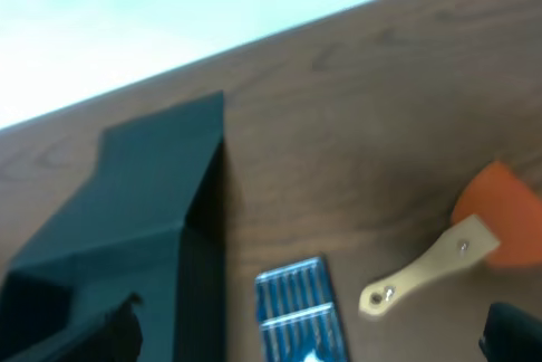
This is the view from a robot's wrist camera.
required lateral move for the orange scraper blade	Right.
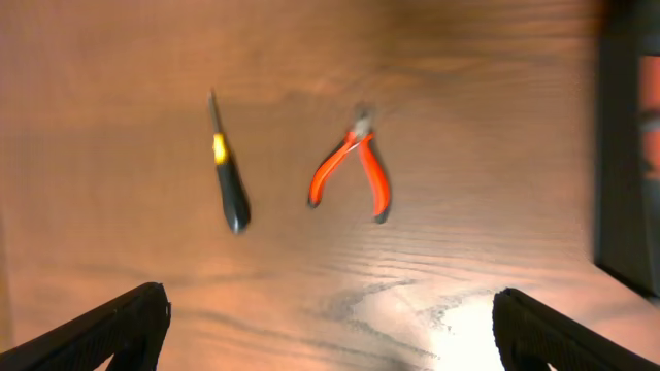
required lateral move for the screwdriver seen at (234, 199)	Left.
